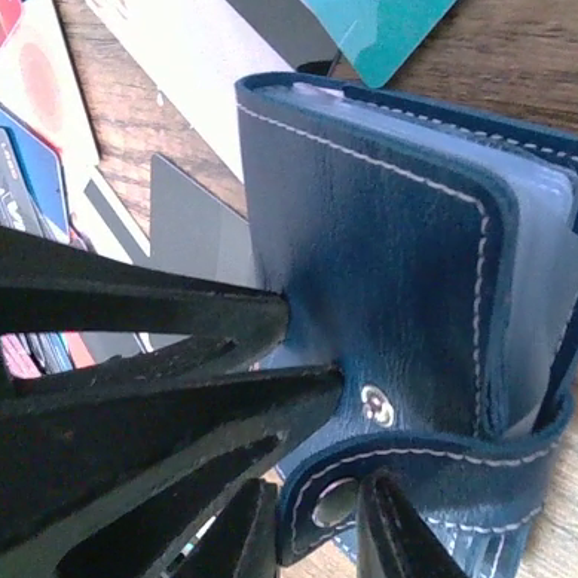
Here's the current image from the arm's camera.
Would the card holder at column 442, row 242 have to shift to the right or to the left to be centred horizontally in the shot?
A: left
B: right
A
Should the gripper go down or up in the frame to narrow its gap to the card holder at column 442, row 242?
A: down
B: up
B
